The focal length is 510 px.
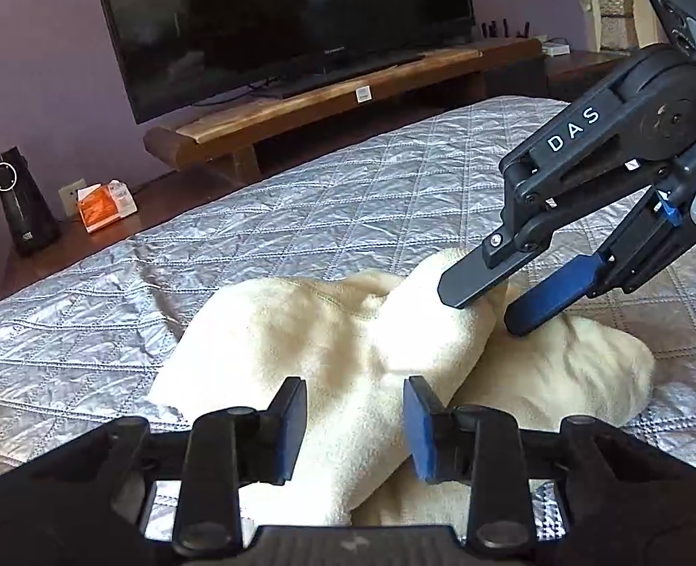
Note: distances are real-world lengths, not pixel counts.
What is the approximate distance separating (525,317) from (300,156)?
3.114ft

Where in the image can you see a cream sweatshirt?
(350, 332)

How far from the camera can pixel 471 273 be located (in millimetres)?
212

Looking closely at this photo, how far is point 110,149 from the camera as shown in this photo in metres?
1.287

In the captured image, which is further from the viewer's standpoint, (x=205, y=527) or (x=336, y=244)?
(x=336, y=244)

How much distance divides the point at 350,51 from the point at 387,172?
2.901 ft

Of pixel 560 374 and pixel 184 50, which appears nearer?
pixel 560 374

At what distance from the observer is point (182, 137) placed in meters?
1.057

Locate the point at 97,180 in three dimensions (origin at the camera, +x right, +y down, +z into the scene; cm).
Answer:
(-71.9, -29.0, 130.1)

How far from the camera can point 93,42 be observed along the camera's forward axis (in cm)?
114.5

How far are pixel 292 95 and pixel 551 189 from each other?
109.3 centimetres

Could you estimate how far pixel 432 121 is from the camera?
28.29 inches

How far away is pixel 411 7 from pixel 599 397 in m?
1.429

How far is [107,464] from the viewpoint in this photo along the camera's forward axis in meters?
0.076

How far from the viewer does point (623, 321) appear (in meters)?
0.275

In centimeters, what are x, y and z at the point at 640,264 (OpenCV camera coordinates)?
(14.5, -0.8, 21.9)

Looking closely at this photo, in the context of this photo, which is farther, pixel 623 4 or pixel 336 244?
pixel 623 4

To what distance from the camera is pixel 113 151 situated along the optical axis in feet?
4.251
